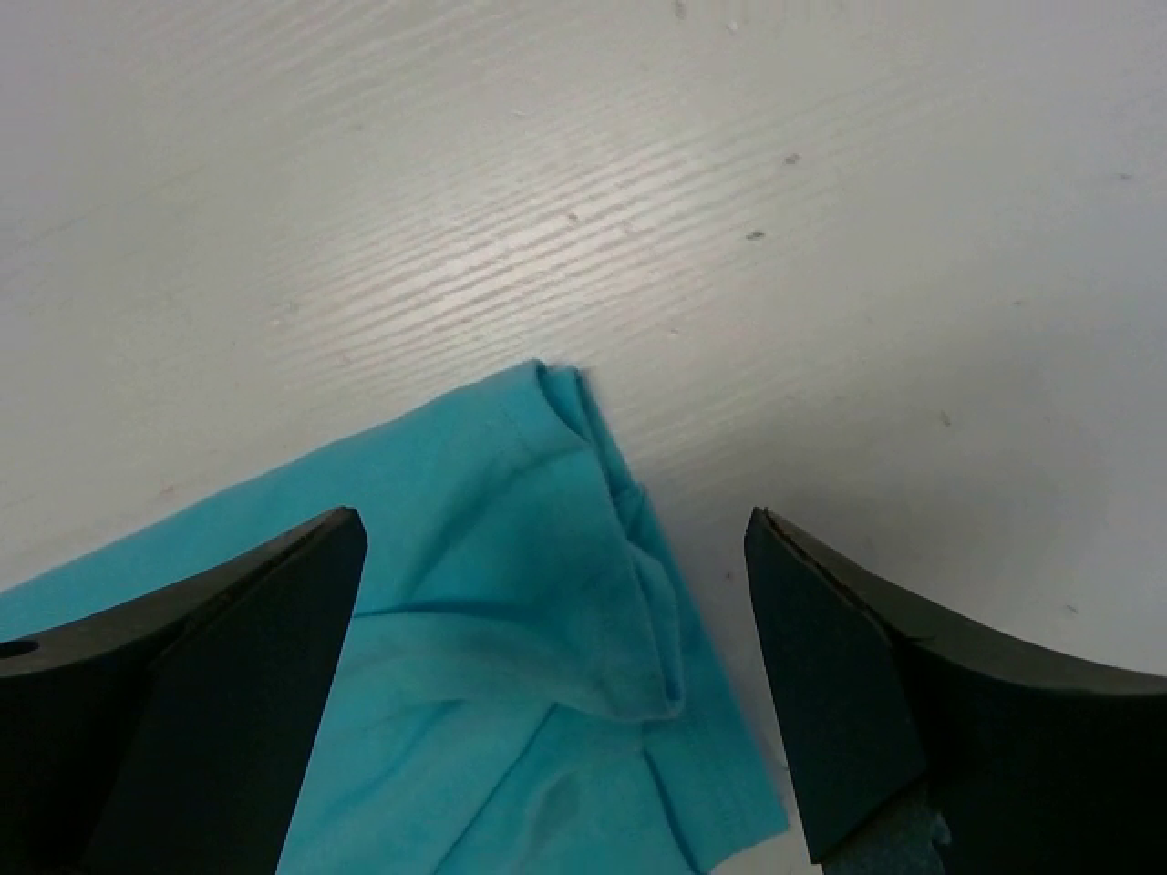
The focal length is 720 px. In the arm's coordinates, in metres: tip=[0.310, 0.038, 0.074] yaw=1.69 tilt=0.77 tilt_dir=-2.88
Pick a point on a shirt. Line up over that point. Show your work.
Shirt: pixel (458, 638)
Going straight down, the gripper lands at: (593, 478)
Gap right in the image ≈ -0.042 m
Gap up in the image ≈ -0.052 m
Image right, in the arm's axes = (cos(yaw), sin(yaw)) = (cos(1.69), sin(1.69)) = (-0.119, 0.993)
Image up, in the arm's axes = (-sin(yaw), cos(yaw)) = (-0.993, -0.119)
Move = gap right * image right + gap up * image up = -0.042 * (-0.119, 0.993) + (-0.052) * (-0.993, -0.119) = (0.057, -0.036) m
Goal = tip + move = (0.310, 0.038) + (0.057, -0.036) = (0.367, 0.002) m
Length of the move = sqrt(0.057^2 + (-0.036)^2) = 0.067 m
Lined up before the move (within 0.02 m)? 0.067 >= 0.02, so no
